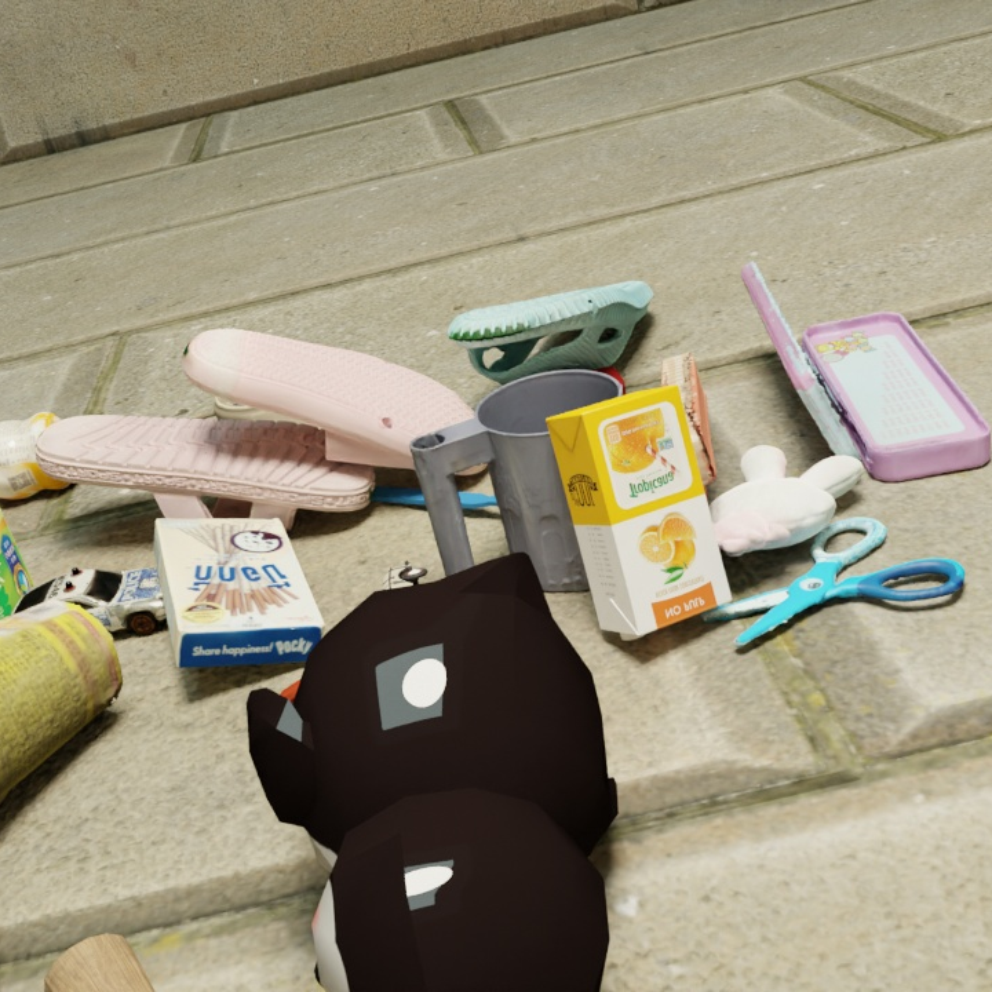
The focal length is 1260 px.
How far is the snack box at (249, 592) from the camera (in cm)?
75.7
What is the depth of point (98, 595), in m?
0.769
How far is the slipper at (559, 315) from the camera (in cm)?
96.9
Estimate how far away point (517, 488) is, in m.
0.681
